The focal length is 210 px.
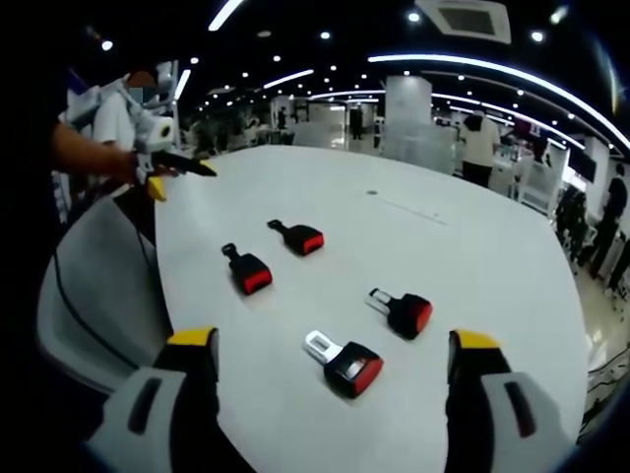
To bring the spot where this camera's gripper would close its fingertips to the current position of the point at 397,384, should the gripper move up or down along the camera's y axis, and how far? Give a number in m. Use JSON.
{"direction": "down", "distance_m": 0.091}

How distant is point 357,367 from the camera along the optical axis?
0.568 feet

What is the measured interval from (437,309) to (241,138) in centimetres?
587.1

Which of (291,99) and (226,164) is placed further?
(291,99)

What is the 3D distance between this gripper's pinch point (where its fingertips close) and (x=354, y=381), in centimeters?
7.9

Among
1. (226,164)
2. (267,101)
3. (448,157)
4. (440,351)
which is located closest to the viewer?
(440,351)

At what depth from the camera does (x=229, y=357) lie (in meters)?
0.203

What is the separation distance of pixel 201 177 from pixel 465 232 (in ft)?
3.752

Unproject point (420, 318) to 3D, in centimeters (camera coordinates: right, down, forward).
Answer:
(11.6, 9.0, 21.6)

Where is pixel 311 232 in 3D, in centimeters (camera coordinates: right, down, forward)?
(-2.0, -1.9, 37.3)

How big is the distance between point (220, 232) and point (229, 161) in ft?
3.351

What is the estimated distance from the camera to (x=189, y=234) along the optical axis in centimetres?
44.3

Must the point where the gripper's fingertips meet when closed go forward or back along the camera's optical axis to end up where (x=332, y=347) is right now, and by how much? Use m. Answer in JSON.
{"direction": "forward", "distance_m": 0.093}

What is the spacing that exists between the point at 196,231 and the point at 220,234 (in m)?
0.084

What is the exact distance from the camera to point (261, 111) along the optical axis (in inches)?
194.83

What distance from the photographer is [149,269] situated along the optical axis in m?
0.335

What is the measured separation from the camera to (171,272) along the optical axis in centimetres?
32.5

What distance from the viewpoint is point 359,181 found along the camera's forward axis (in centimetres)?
73.1

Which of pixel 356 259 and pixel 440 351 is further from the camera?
pixel 356 259

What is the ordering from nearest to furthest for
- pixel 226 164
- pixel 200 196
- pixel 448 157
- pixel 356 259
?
pixel 356 259
pixel 200 196
pixel 226 164
pixel 448 157

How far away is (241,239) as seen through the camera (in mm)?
415

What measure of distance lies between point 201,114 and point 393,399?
6.359 meters

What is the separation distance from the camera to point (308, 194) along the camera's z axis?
0.622 metres

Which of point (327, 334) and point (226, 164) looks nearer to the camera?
point (327, 334)

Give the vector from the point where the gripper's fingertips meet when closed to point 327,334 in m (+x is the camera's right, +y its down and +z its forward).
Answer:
(0.001, 0.050, 0.111)

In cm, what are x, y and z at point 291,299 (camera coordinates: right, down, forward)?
(-4.4, 8.0, 28.5)

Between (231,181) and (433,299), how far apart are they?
0.822m
